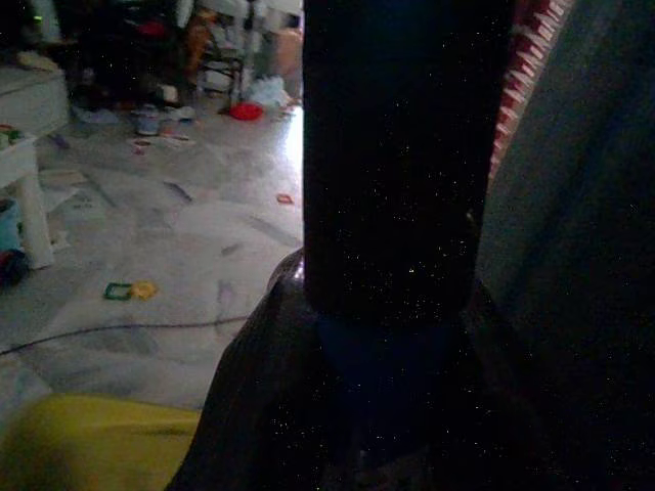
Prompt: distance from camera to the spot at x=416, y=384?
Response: 0.065 meters

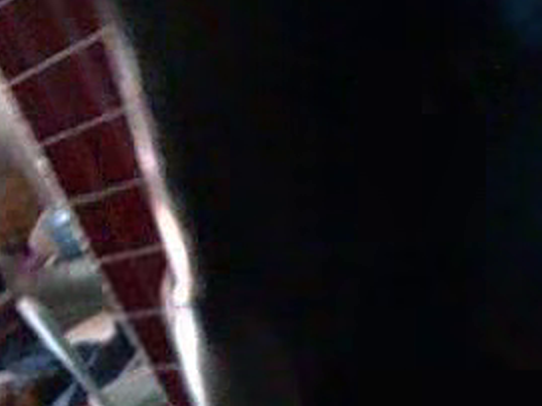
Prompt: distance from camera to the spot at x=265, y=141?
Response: 0.057 meters

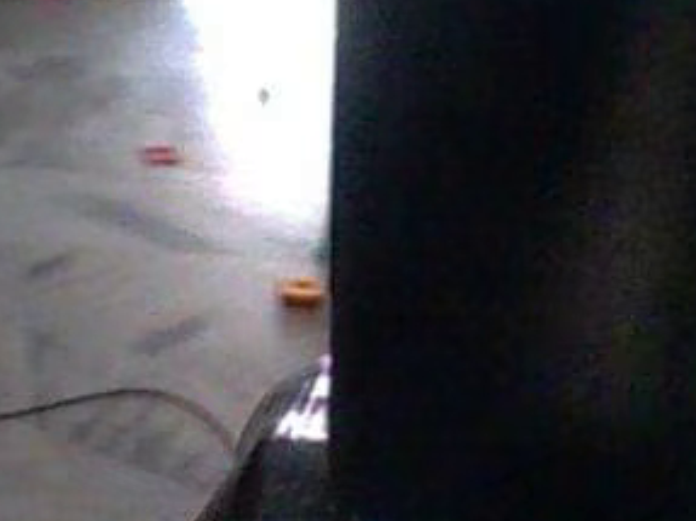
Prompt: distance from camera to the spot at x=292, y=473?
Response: 0.068 meters

